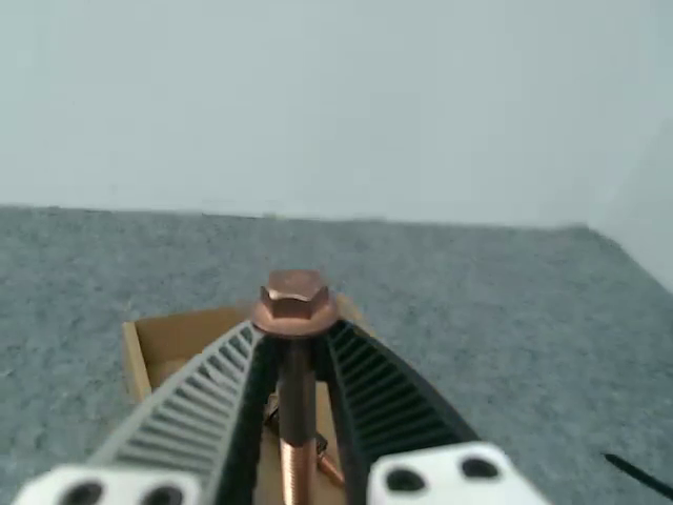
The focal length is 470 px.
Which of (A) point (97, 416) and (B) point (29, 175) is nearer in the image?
(A) point (97, 416)

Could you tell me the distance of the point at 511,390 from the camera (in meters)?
0.359

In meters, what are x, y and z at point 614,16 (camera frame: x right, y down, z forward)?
(0.272, -0.233, 0.465)

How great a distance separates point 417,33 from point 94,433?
0.382 meters

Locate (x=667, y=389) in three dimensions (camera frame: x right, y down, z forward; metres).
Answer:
(0.287, 0.118, 0.413)

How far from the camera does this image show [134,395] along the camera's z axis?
0.252 meters

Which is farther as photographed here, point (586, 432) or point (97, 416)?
point (586, 432)

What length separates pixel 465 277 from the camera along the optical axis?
1.542 feet

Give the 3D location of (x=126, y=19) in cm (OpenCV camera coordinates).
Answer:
(-14.4, -16.0, 32.6)

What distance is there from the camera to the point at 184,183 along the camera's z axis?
0.415 metres

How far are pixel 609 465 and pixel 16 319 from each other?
397 mm

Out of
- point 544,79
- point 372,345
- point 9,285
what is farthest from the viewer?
point 544,79

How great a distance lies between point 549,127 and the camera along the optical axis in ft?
1.744

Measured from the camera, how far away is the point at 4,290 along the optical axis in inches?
11.98

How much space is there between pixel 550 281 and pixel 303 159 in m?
0.293

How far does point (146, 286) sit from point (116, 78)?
0.152 metres

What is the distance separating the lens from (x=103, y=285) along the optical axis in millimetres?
331

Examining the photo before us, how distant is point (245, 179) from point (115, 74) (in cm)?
13.4

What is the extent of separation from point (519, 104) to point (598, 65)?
95 mm

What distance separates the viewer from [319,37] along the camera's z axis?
1.257 ft

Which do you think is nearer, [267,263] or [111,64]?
[111,64]

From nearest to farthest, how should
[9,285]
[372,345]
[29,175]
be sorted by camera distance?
[372,345]
[9,285]
[29,175]

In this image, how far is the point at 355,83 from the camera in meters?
0.419
